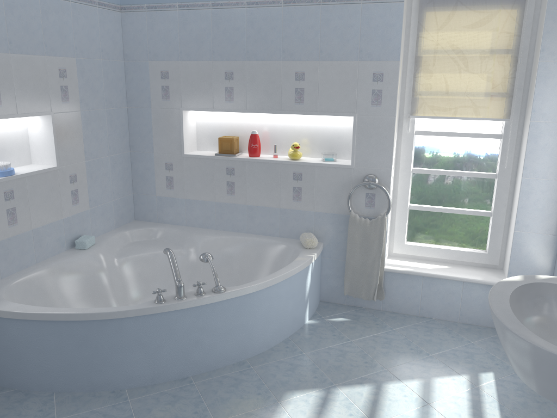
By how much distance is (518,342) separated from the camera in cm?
141

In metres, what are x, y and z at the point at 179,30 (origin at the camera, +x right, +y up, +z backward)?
(-0.69, 1.24, -3.35)

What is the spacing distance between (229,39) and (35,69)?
1.22 meters

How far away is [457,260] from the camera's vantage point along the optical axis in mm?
3304

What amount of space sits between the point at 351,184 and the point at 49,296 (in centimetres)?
201

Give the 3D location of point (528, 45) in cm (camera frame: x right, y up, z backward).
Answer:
(148, 97, -286)

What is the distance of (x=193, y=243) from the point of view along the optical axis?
11.4 ft

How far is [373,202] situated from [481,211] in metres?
0.71

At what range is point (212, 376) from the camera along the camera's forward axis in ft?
8.52

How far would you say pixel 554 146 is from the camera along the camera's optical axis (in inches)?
110

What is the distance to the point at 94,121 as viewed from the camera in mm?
3305

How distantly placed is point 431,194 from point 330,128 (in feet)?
2.70

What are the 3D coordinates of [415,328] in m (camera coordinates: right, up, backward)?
(0.89, -0.77, -3.13)

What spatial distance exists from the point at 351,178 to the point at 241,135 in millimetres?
923

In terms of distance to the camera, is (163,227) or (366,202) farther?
(163,227)

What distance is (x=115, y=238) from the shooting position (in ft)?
11.5

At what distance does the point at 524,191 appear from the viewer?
9.49 ft

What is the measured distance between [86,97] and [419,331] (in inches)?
105

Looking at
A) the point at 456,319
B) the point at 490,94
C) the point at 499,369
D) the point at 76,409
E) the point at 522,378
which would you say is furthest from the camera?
the point at 456,319

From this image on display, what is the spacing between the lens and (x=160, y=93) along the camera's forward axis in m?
3.52

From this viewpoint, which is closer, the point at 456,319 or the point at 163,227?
the point at 456,319

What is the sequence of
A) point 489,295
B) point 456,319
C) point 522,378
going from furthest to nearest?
point 456,319
point 489,295
point 522,378

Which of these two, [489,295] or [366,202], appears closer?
[489,295]
